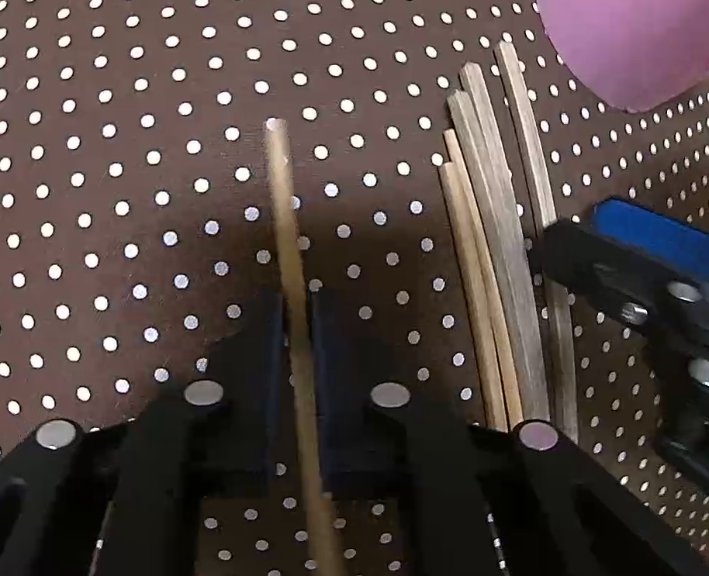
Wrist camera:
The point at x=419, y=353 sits 14 cm from the camera.
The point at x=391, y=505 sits 14 cm from the camera.
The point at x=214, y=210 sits 13 cm from the camera.
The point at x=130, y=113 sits 12 cm from the camera.
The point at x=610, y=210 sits 15 cm from the camera.
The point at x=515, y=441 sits 7 cm from the camera.
